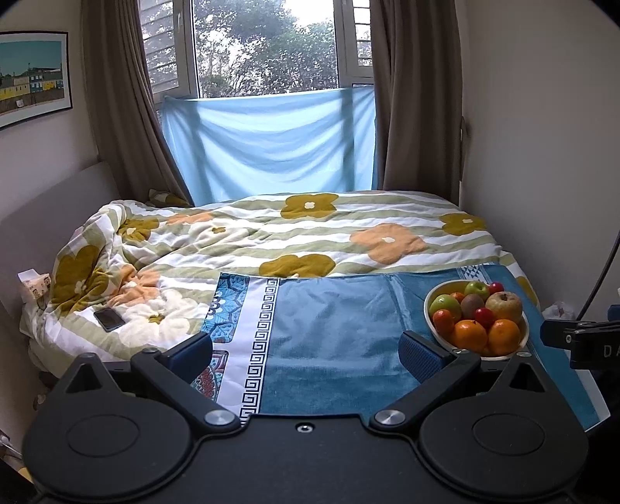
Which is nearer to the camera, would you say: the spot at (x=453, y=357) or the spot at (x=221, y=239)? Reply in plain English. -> The spot at (x=453, y=357).
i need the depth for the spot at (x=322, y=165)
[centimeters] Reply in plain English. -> 169.5cm from the camera.
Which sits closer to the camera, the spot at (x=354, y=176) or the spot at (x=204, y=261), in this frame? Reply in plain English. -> That would be the spot at (x=204, y=261).
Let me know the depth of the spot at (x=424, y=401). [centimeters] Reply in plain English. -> Looks like 6.7cm.
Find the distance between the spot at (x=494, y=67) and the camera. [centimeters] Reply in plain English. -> 88.6cm or so.
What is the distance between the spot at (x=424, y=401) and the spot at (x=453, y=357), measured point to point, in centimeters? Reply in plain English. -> approx 3.4cm
